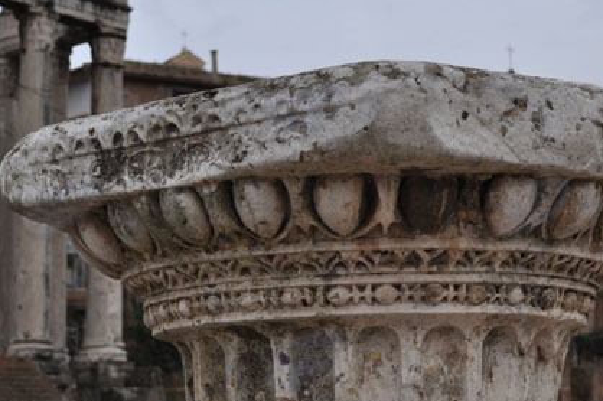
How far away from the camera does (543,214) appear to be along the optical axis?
2931 millimetres

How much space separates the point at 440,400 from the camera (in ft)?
9.85

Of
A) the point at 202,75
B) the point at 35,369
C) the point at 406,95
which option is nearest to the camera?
the point at 406,95

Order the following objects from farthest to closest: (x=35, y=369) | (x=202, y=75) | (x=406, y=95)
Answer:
(x=202, y=75) > (x=35, y=369) > (x=406, y=95)

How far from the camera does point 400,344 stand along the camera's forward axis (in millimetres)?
2997

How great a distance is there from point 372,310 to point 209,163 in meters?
0.50

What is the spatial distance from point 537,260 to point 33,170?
50.6 inches

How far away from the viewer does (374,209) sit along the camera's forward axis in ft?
9.41

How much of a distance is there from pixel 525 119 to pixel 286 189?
0.55 m

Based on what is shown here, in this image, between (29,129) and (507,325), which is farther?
(29,129)

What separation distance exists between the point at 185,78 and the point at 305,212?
36769 mm

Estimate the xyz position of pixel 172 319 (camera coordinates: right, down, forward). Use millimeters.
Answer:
(-333, 306, 3294)

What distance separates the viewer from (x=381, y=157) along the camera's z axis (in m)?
2.70

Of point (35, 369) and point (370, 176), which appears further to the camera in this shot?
point (35, 369)

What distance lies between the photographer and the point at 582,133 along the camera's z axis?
2.84 metres

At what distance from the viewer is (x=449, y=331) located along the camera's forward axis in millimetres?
3031

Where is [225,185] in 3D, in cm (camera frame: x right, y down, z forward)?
(-17, -3, 291)

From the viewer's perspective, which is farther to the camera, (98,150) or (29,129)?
(29,129)

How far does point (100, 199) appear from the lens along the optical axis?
10.3 ft

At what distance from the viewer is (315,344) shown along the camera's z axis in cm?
304

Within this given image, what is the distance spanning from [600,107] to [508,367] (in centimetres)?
68

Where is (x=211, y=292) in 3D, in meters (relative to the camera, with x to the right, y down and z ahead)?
(-0.22, 0.22, 3.11)

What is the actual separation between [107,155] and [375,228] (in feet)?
2.29
